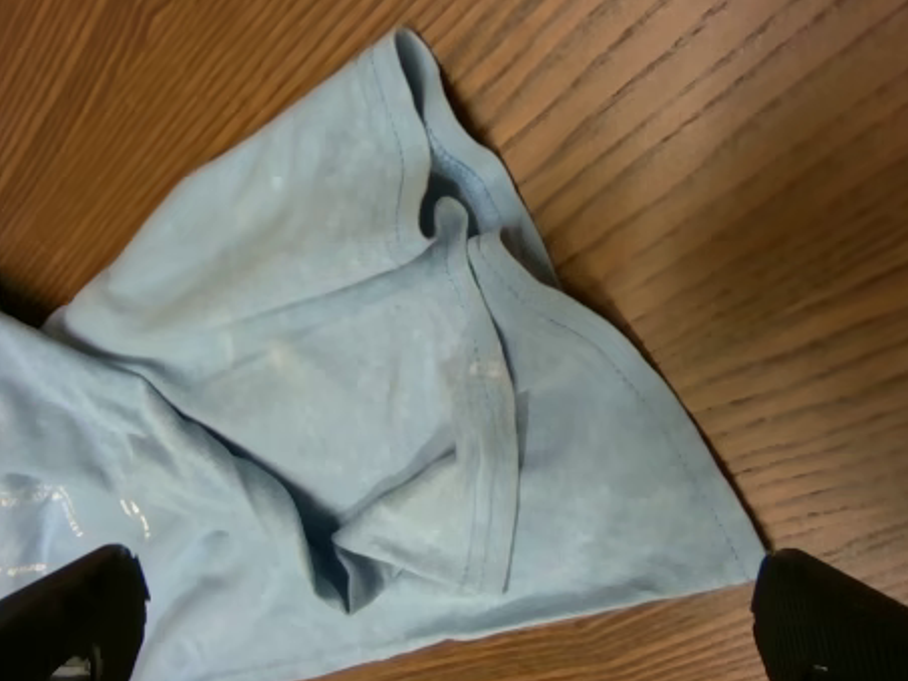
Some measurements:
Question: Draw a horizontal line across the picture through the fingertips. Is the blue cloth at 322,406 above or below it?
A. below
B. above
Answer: B.

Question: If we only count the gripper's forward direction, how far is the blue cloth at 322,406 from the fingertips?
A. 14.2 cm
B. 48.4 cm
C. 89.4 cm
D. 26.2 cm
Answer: A.

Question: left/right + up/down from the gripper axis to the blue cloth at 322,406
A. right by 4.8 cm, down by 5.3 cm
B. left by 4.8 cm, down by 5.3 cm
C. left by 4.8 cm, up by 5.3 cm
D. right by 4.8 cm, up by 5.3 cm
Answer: B.

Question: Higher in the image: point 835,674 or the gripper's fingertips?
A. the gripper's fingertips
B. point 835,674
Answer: A.

